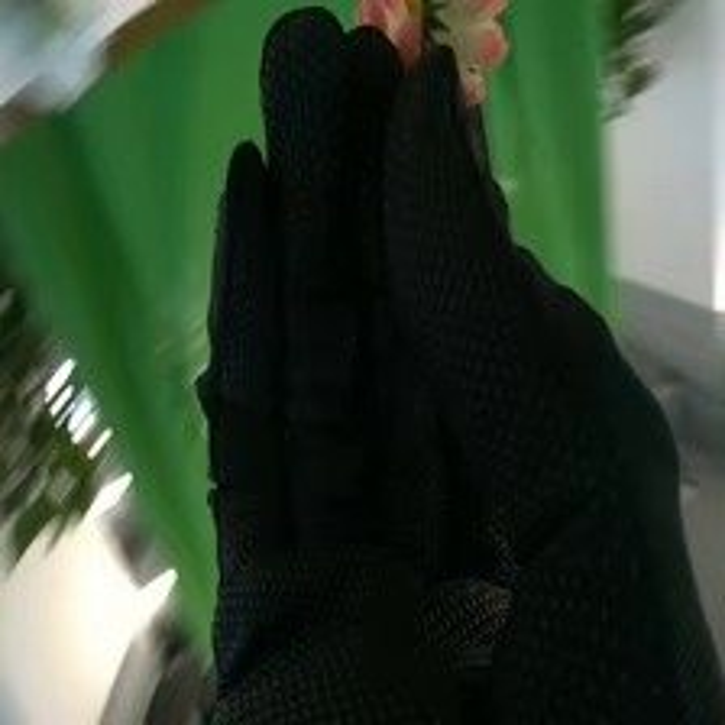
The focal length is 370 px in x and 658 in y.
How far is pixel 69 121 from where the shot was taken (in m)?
1.057

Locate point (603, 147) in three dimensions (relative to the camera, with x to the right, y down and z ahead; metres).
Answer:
(0.881, -0.443, 1.342)

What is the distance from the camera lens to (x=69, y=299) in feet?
3.853

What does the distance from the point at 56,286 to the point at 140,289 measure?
0.755 ft

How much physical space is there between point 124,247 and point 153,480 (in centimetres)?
52.7

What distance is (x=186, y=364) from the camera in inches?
55.62

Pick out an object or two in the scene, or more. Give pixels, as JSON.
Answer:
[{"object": "pink flower", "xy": [474, 37]}]

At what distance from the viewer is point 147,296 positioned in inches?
50.88

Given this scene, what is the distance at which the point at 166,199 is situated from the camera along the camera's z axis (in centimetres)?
122.1

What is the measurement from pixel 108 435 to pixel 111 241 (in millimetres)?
408

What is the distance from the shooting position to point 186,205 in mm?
1250

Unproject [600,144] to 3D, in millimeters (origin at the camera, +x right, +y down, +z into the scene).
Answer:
(865, -448, 1337)

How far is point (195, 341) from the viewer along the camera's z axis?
1407 mm

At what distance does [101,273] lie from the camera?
1.205 metres

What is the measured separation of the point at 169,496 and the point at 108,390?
336mm
